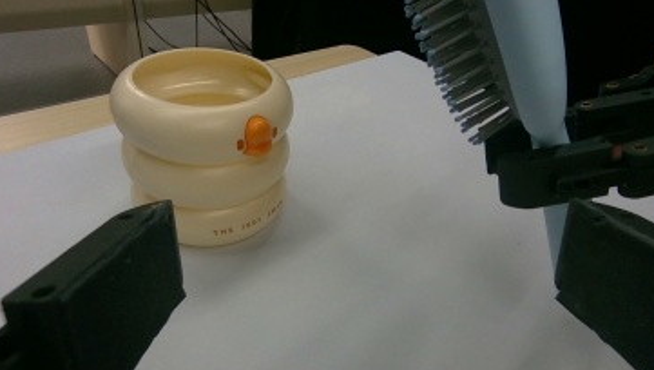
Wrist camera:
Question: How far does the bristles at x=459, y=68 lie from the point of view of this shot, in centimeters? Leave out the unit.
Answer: 14

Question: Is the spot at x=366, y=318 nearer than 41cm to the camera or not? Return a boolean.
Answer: true

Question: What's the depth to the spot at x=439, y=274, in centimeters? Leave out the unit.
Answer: 27

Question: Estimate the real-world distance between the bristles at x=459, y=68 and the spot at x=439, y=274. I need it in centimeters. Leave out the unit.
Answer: 17

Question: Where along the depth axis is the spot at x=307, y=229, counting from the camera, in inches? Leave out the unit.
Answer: 11

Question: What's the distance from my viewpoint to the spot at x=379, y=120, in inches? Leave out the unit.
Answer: 17

